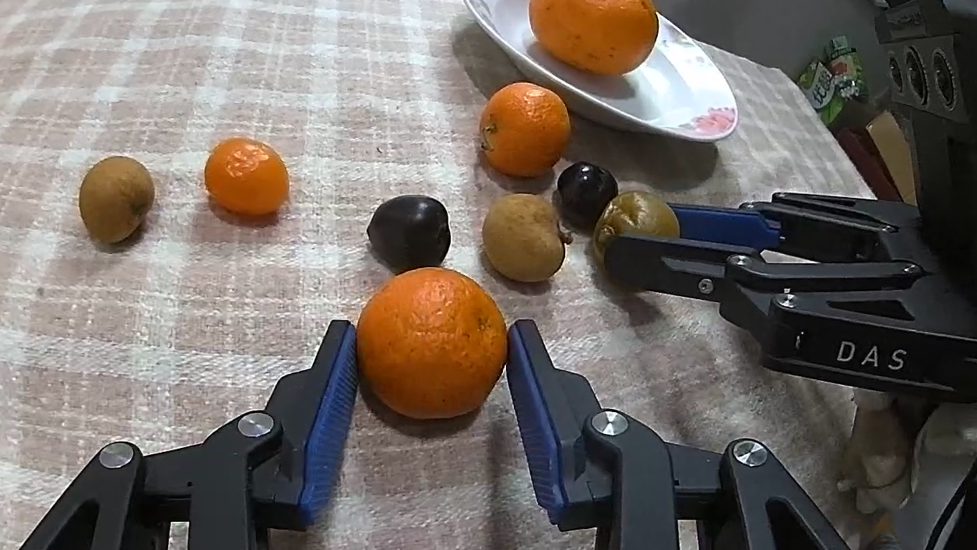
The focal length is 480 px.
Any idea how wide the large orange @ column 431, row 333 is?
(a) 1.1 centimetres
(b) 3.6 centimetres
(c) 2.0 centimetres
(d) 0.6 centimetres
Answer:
b
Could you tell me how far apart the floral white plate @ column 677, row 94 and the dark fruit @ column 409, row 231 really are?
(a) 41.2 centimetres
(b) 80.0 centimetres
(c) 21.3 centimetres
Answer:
c
